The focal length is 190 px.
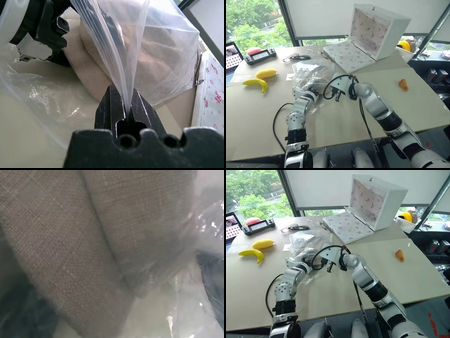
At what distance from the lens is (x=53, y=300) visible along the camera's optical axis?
6.3 centimetres

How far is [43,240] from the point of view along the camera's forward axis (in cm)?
6.0

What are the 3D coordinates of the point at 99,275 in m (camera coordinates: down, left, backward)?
(0.008, 0.005, -0.071)

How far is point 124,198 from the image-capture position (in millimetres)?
67

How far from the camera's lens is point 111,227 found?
0.07 metres

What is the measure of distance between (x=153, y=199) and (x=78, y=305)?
0.150 ft

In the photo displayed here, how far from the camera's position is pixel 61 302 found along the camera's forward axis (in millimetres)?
64

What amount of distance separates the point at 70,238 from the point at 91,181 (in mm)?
20

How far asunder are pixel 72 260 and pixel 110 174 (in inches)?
1.22

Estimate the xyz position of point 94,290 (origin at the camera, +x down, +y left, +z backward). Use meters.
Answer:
(0.013, 0.006, -0.069)

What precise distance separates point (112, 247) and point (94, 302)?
0.02m

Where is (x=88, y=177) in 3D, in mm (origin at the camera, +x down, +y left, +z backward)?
(-26, 8, -64)

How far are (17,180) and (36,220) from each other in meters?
0.01

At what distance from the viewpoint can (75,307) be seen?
66mm

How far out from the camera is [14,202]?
5.8 centimetres

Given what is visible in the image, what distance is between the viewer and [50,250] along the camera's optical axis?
0.200 feet

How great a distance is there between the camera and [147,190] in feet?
0.22
